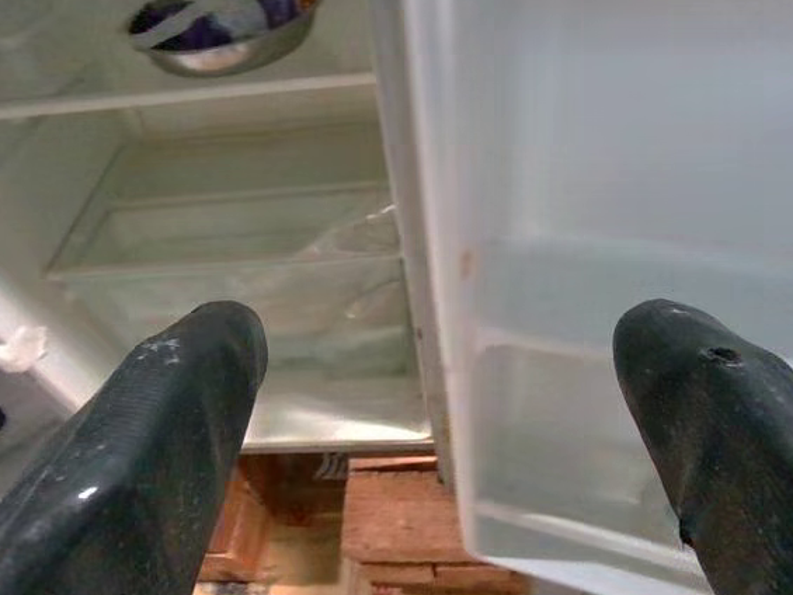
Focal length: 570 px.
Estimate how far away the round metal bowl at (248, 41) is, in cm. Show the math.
Physical size ≈ 12.2 cm
Endpoints: (163, 69), (312, 21)
Size in pixels = √((312 - 163)² + (69 - 21)²) = 157 px
Distance from the camera = focal length × physical size / size in pixels = 570 × 12.2 / 157 = 44.3 cm
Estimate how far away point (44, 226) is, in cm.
59.9
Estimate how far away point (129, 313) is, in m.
0.650
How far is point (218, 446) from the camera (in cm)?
7.9
